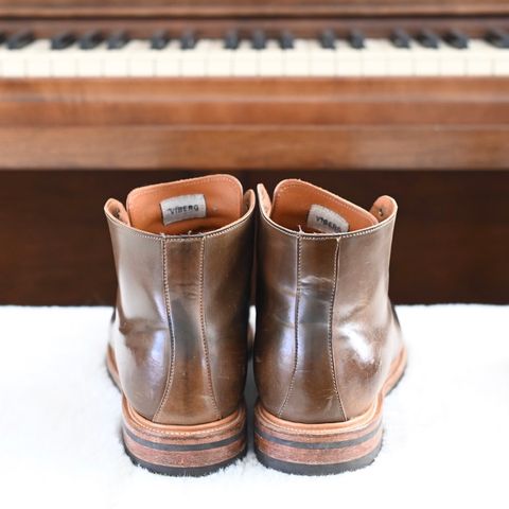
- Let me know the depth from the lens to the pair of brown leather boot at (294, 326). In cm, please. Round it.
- 64 cm
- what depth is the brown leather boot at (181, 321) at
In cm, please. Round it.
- 63 cm
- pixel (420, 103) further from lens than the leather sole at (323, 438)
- Yes
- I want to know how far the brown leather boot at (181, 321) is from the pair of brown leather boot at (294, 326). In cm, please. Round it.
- 7 cm
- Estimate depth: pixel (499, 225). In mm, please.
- 946 mm
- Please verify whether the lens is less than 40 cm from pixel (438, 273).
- No
